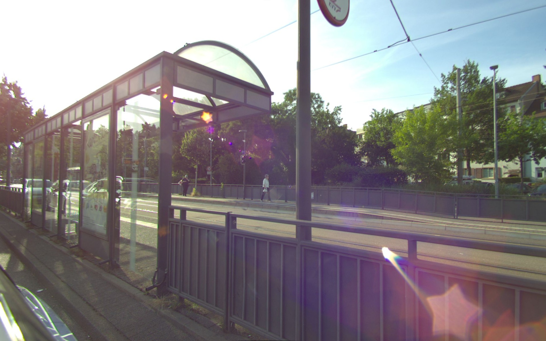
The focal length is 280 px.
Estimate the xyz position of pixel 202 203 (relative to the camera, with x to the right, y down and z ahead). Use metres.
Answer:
(-4.05, 2.05, 17.49)

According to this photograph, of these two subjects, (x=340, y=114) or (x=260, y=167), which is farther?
(x=340, y=114)

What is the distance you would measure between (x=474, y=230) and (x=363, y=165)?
23583mm

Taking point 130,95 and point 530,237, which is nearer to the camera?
point 130,95

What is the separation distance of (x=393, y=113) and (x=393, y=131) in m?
2.28

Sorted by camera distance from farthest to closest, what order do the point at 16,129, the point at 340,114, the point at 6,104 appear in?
the point at 340,114
the point at 16,129
the point at 6,104

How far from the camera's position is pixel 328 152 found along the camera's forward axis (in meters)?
31.5

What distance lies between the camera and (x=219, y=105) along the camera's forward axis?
5247 mm

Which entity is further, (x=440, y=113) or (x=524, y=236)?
(x=440, y=113)

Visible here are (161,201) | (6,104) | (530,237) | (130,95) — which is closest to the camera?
(130,95)

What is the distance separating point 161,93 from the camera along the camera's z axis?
3.04 metres

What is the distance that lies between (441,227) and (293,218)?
555 cm

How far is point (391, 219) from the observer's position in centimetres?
1013

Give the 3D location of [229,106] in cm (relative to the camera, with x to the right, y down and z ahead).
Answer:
(-70, -110, 510)

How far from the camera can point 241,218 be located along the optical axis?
38.5 feet

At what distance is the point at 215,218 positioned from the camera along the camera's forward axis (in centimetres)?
1127

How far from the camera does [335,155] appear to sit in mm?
31306

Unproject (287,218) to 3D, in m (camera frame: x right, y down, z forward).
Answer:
(0.77, 1.98, 11.76)

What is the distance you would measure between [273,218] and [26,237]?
7.78 m

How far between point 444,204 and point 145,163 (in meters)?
47.1

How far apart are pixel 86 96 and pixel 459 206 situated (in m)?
12.6

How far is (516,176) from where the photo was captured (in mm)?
39849

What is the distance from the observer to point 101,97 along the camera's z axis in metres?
4.36
